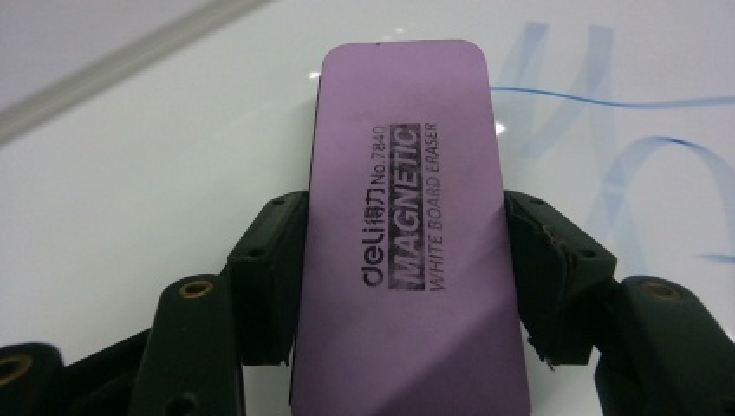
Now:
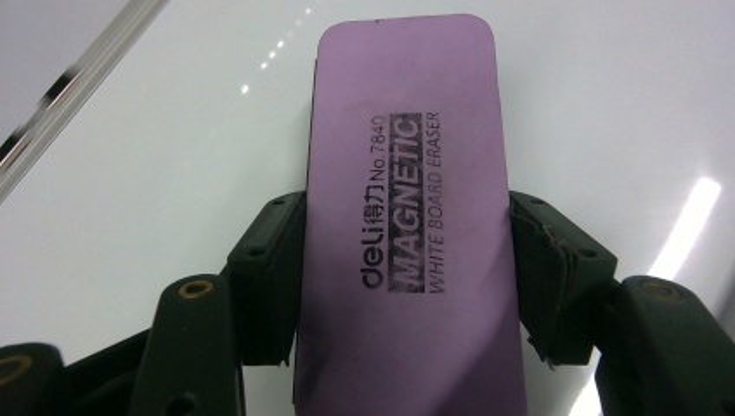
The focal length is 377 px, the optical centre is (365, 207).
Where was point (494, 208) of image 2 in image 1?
moved
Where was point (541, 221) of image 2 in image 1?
on the gripper
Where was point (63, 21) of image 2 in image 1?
out of view
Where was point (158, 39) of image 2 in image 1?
out of view
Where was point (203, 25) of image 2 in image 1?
out of view
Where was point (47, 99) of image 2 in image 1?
out of view
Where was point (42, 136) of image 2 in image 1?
out of view
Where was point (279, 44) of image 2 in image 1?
out of view
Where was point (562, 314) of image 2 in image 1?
on the gripper
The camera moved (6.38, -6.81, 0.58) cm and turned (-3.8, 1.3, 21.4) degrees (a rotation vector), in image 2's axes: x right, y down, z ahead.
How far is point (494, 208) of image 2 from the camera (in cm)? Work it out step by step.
Same point in image 1: it moved, so can't triangulate
Depth by eye ≈ 8.2 cm
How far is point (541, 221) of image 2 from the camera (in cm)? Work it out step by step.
Same point in image 1: it moves with the camera, so can't triangulate
Depth by eye ≈ 7.5 cm
